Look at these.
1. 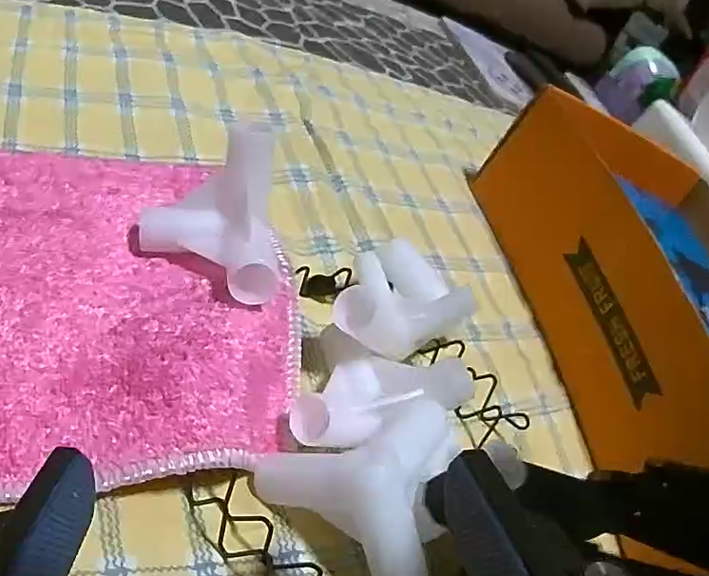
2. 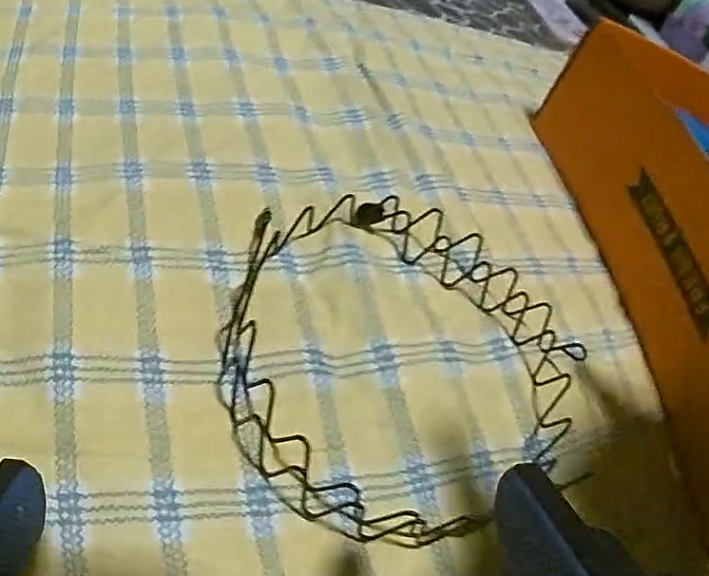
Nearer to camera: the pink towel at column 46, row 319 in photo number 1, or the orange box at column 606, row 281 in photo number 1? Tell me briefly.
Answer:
Closer: the pink towel
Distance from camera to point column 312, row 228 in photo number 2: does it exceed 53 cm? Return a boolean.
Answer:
False
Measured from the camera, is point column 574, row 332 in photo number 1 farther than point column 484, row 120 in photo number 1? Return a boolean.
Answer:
False
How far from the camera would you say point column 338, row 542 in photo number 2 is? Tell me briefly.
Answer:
17.1 cm, roughly.
